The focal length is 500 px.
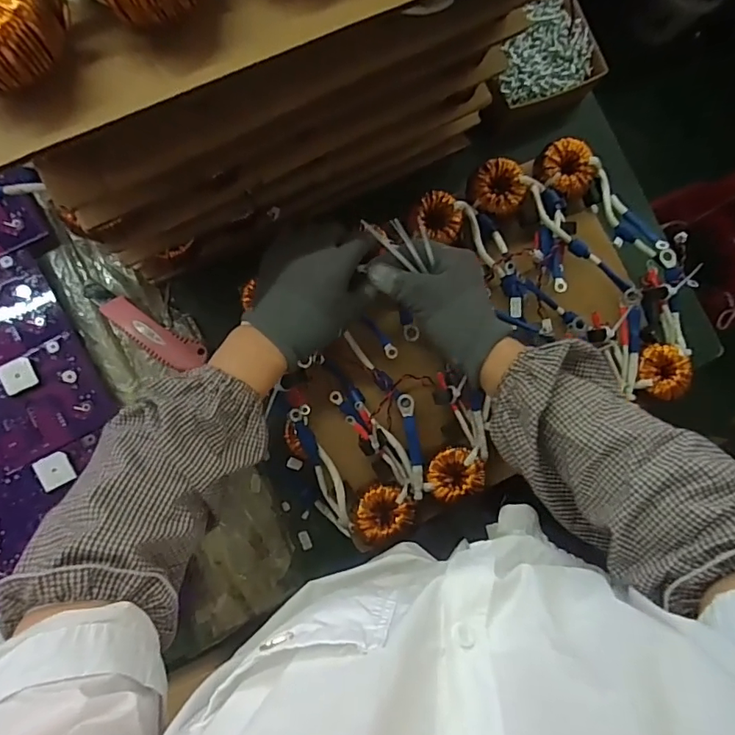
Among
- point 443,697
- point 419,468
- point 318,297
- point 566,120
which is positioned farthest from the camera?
point 566,120

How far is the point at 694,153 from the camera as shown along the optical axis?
155.1 cm

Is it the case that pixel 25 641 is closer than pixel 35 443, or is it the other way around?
pixel 25 641

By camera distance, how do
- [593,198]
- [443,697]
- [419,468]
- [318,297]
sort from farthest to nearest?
[593,198], [419,468], [318,297], [443,697]

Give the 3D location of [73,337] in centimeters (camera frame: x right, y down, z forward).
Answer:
(-30.9, -3.1, 52.6)

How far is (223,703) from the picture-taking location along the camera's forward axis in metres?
0.231

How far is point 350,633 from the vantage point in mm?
230

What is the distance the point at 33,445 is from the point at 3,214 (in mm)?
239

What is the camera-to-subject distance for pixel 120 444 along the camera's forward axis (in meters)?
0.355

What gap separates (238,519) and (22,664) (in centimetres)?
29.1

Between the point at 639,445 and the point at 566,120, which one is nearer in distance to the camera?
the point at 639,445

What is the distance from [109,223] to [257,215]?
0.149 metres

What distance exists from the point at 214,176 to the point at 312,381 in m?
0.210

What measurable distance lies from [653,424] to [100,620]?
359 mm

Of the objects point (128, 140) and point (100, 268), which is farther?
point (100, 268)

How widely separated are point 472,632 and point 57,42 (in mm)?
359

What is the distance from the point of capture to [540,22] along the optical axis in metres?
0.579

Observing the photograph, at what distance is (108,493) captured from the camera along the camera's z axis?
32.1cm

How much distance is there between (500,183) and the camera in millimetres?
524

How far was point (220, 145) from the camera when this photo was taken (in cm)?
34.7

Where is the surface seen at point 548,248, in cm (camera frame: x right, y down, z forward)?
(18.9, -12.4, 52.2)

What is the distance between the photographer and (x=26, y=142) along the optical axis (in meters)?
0.267

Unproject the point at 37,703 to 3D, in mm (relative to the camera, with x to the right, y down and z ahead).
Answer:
(-157, 160, 237)
